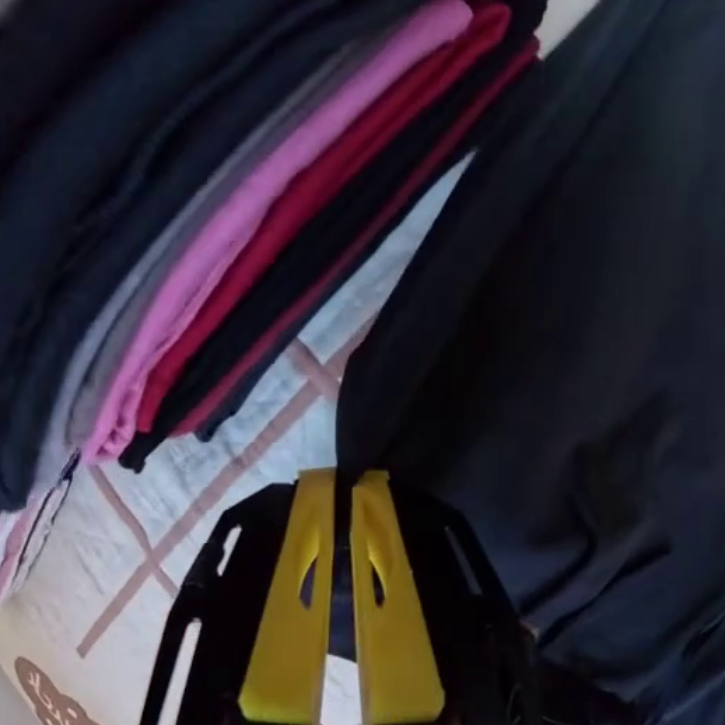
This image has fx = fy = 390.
(1) What is the distance between the camera and point x=349, y=328? Roughly is fine. Tell me briefly.
Solution: It's 28 cm away.
(2) Give me the depth of point x=62, y=622. Roughly is fine. Tell me briefly.
Solution: It's roughly 32 cm from the lens.
(3) Range to point x=178, y=456? Roughly is fine. Tell me briefly.
Solution: Depth: 31 cm.
(4) How far away from the viewer does point x=391, y=255 sit? Roughly is fine. Tell me briefly.
Solution: Maybe 28 cm.
(5) What's the distance to point x=98, y=612 from the camera position? Roughly is fine. Tell me briefly.
Solution: I'd estimate 31 cm.
(6) Distance to point x=109, y=596 exceeds distance to point x=100, y=319 by how much? Roughly is fine. Tell me briefly.
Solution: 19 cm farther.
